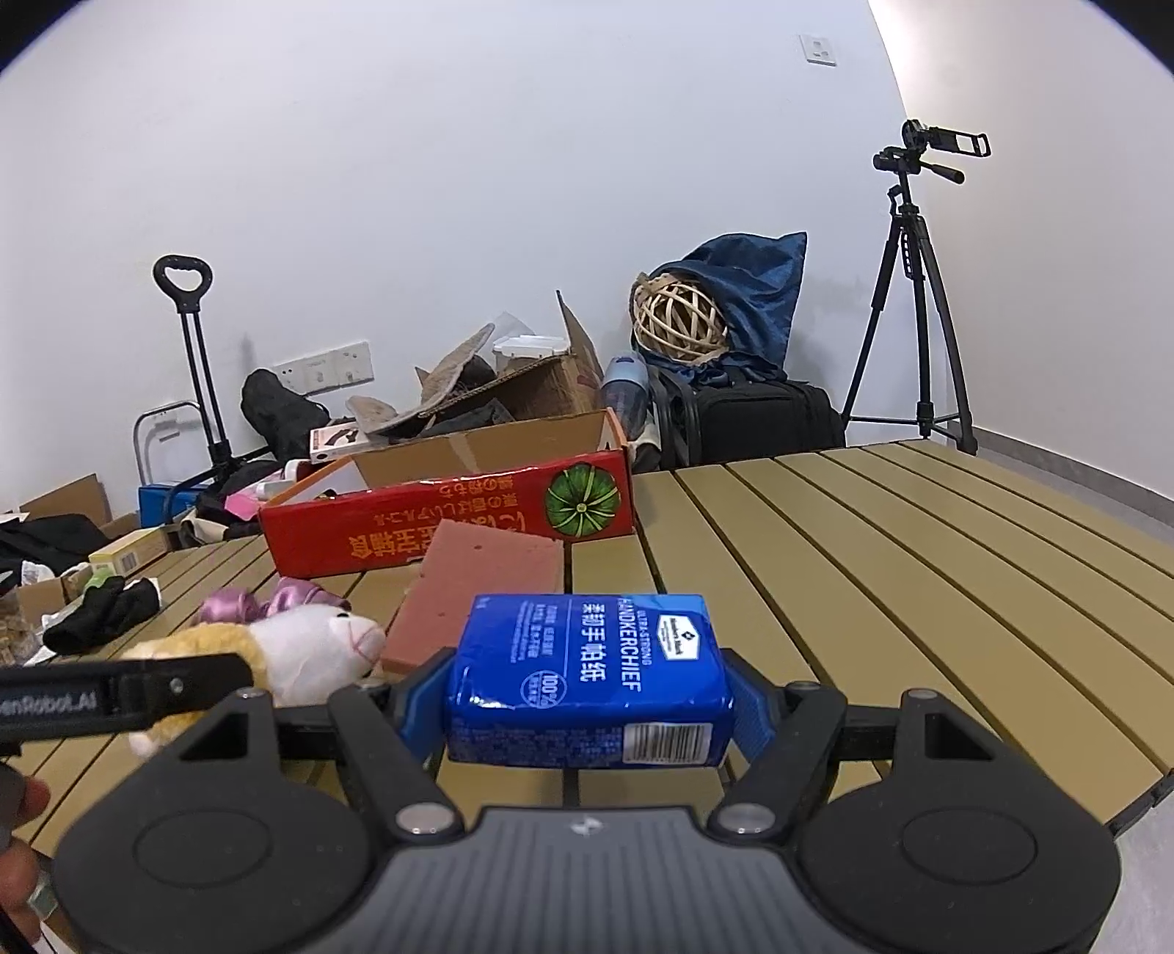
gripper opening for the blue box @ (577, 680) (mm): 64
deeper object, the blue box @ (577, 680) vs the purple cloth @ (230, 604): purple cloth
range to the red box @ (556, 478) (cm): 42.2
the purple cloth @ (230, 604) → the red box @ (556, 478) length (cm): 26.1
